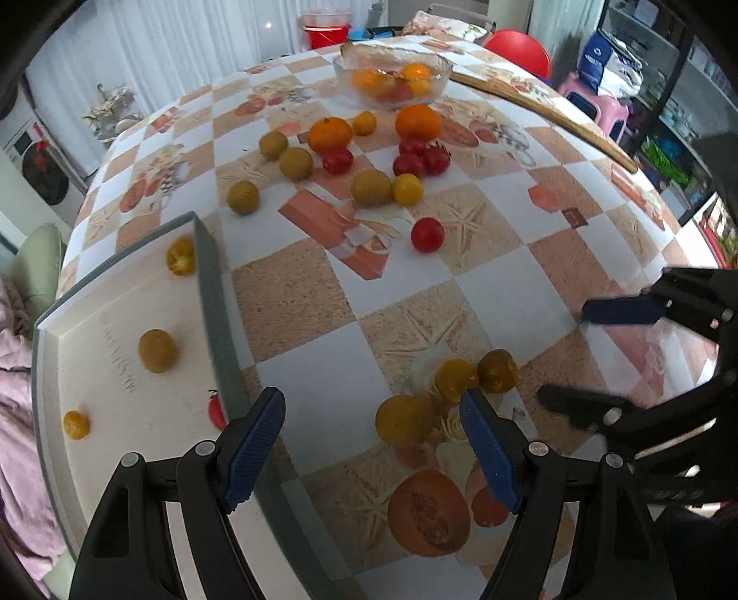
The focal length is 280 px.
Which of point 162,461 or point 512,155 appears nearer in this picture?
point 162,461

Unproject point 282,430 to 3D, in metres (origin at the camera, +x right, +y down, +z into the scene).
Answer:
(-0.047, 0.061, 0.137)

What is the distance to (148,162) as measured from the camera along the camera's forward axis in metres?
0.24

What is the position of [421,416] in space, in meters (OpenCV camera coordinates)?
(0.022, 0.046, 0.122)

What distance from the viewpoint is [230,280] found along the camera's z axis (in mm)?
169

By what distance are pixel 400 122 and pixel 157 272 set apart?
222 mm

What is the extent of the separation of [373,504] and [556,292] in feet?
0.56

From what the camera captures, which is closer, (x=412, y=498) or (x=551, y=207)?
(x=412, y=498)

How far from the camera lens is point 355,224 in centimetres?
18.3

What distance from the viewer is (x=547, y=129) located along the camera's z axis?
24.1cm

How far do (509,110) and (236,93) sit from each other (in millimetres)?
375

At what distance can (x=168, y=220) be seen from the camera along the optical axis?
0.639ft

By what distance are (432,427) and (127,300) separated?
8.86 inches

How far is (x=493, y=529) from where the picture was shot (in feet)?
0.37

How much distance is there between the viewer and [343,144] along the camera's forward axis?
19.8 centimetres

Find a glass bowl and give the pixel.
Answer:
[393, 81]

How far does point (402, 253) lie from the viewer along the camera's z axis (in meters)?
0.17

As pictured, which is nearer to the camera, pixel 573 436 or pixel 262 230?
pixel 573 436
